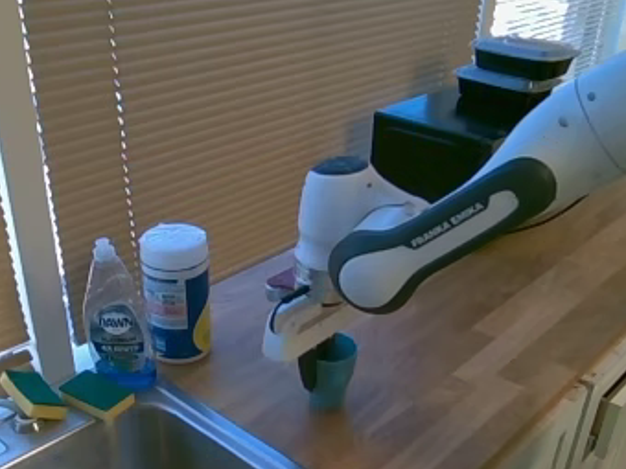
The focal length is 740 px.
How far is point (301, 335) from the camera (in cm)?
96.2
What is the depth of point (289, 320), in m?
0.931
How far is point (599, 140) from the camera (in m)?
0.688
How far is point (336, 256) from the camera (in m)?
0.825
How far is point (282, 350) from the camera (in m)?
0.948
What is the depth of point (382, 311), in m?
0.822
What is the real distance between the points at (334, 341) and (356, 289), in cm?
24.7
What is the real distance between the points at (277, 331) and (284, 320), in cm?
1.9
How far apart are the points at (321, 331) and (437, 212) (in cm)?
29.1
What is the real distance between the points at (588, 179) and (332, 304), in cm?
35.5
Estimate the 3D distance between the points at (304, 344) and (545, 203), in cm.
36.9
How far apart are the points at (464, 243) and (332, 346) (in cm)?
33.7
